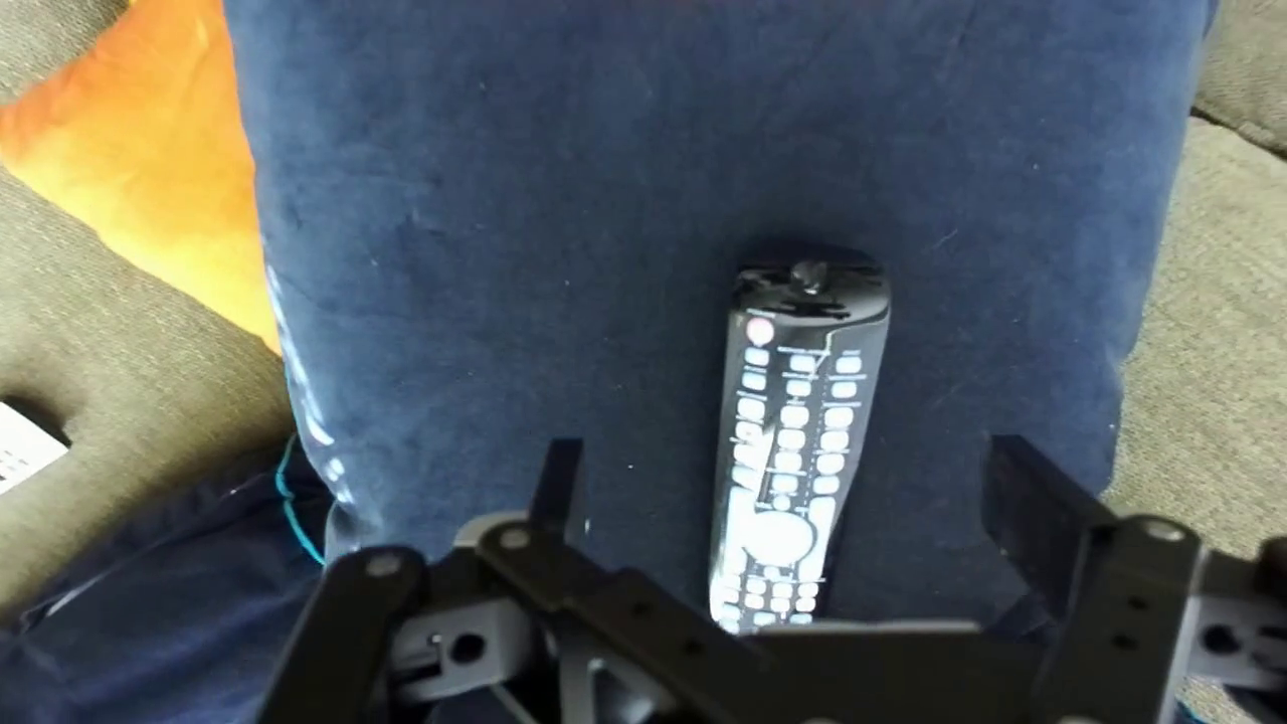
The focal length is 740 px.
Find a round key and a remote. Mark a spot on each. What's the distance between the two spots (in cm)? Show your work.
Round key: at (780, 538), depth: about 27.0 cm
Remote: at (794, 453), depth: about 24.8 cm
Gap across the image: about 3.4 cm
Depth gap = 27.0 - 24.8 = 2.2 cm
Distance = sqrt(gap across the image^2 + depth gap^2) = sqrt(3.4^2 + 2.2^2) = 4.0 cm
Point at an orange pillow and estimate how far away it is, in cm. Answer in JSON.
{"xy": [151, 171], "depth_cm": 34.7}
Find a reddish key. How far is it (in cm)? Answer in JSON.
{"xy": [759, 331], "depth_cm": 22.9}
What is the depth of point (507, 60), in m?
0.23
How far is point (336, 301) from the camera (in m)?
0.27
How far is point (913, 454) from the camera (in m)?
0.29
